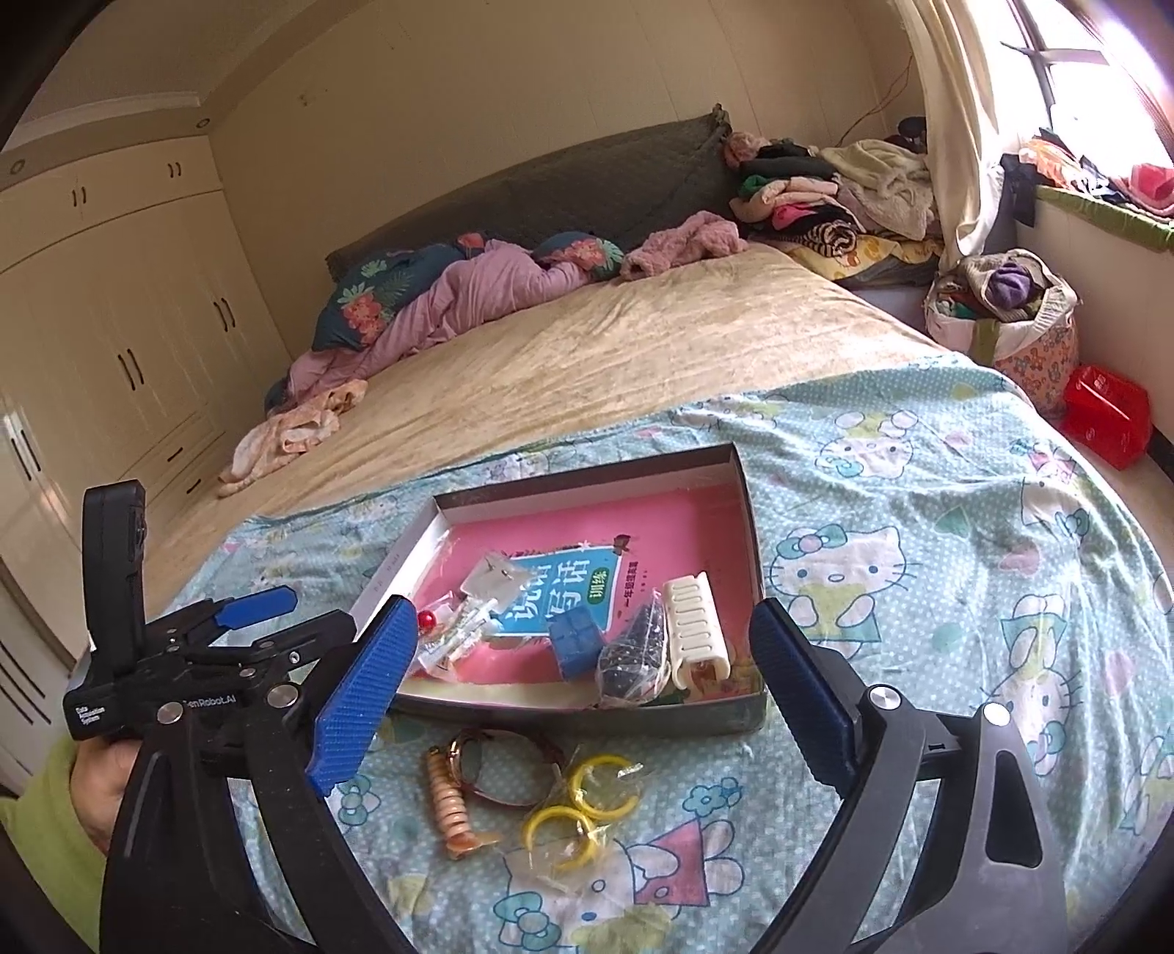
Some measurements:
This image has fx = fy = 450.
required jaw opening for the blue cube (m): 0.03
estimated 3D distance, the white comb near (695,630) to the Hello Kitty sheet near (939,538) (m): 0.20
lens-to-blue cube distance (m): 0.25
